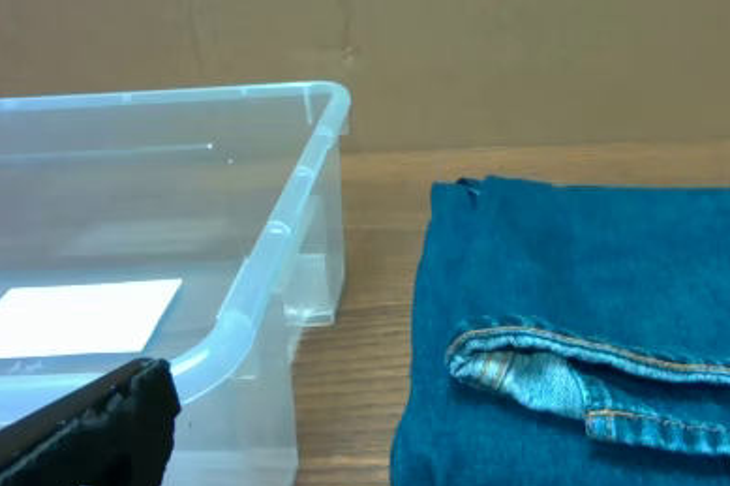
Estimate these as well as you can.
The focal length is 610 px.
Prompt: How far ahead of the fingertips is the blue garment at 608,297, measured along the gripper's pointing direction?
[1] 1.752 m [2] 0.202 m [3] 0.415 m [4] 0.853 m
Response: [2]

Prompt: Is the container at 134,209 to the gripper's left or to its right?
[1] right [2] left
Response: [2]

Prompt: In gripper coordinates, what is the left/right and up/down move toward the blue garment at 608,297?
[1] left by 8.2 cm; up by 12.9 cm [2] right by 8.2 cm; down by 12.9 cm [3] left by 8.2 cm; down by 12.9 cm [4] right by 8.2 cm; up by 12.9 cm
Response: [2]

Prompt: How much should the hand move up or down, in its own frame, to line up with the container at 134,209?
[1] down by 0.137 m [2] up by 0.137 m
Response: [1]

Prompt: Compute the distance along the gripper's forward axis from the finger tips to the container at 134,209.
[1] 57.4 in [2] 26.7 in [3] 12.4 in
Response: [3]

